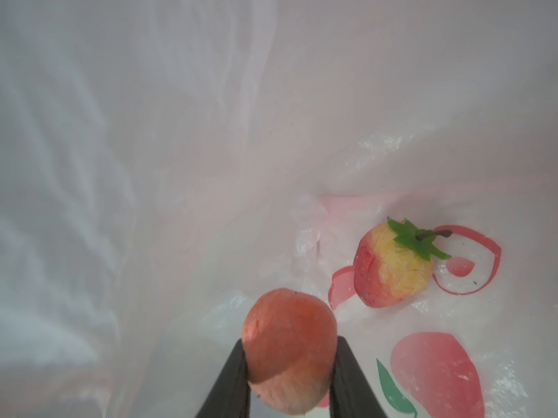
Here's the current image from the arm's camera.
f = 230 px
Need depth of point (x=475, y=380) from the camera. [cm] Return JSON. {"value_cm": 15}
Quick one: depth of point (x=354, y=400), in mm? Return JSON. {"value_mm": 63}
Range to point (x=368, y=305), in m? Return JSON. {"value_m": 0.19}
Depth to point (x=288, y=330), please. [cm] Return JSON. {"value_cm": 8}
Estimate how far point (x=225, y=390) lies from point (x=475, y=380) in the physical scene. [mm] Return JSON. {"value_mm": 167}
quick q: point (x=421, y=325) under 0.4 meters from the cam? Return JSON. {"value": true}
